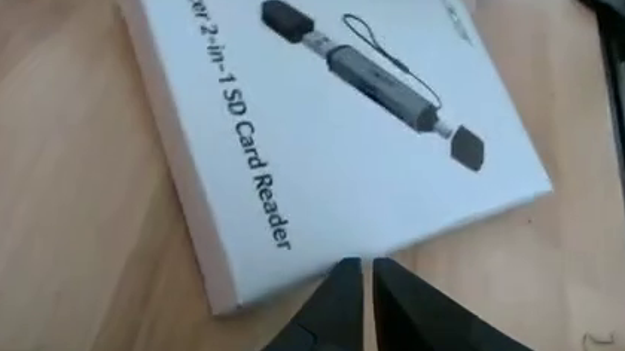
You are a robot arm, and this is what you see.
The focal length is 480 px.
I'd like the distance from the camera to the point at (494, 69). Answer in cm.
It's about 18.3 centimeters away.
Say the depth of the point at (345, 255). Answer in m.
About 0.117 meters from the camera.
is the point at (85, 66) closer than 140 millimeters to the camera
yes
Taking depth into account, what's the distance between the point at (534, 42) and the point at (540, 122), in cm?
Estimated: 4.8 centimeters.
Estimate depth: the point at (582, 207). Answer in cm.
Around 19.3 centimeters.
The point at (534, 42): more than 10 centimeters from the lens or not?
yes
